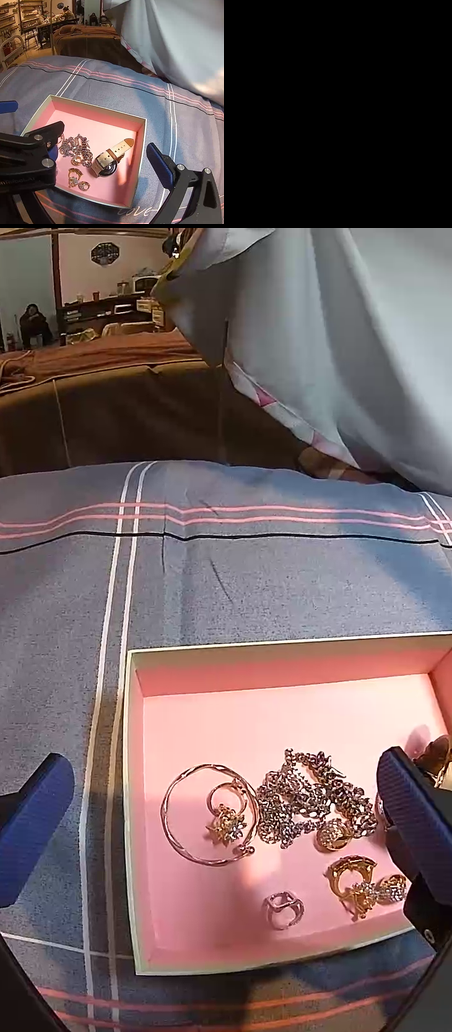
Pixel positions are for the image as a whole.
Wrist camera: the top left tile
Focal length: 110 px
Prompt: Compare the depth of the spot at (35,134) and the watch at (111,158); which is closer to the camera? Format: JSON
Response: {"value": "spot at (35,134)"}

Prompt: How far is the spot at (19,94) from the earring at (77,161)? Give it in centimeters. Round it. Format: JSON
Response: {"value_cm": 27}

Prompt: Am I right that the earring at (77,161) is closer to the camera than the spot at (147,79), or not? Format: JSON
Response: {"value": true}

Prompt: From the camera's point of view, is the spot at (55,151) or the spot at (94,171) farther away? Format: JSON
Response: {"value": "spot at (94,171)"}

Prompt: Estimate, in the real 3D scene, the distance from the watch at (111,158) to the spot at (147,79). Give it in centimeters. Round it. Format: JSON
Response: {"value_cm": 29}

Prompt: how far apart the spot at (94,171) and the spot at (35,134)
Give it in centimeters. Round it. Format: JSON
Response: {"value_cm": 12}

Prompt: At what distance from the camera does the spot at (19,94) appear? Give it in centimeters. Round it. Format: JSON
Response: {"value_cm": 25}

